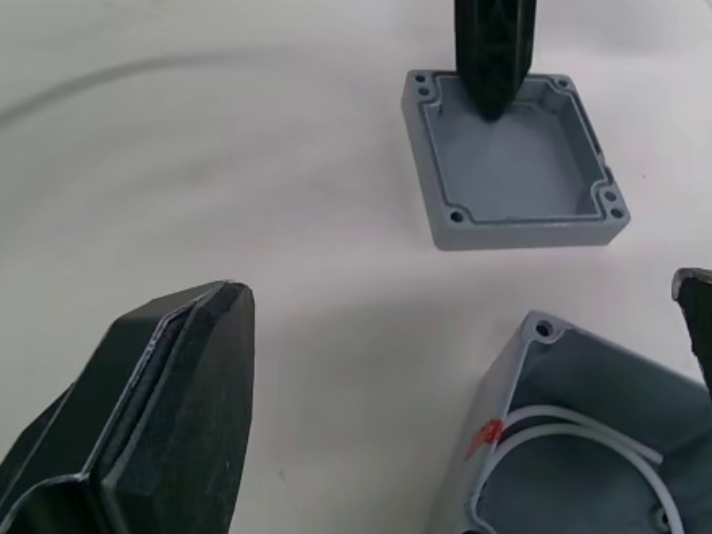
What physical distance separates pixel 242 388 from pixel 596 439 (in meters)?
0.130

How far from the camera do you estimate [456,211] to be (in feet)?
0.692

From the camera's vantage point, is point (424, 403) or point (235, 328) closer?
point (235, 328)

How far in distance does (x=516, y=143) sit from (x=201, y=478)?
7.90 inches

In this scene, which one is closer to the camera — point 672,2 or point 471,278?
point 471,278

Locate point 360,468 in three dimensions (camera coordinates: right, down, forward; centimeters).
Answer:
(0.2, 5.5, 17.4)

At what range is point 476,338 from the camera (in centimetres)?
20.4

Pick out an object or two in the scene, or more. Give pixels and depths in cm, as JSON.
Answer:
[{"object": "box", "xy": [596, 499], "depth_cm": 17.8}]

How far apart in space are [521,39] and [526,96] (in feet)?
0.127

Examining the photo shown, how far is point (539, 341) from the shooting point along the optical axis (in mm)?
163

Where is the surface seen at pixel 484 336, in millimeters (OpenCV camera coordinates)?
(42, 23, 205)

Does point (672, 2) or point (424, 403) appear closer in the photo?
point (424, 403)

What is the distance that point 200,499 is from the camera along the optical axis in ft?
0.235

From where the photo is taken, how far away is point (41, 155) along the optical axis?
0.700 feet

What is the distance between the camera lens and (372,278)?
21.0cm

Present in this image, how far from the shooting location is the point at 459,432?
0.610ft

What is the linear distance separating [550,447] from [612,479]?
20mm

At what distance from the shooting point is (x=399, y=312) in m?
0.204
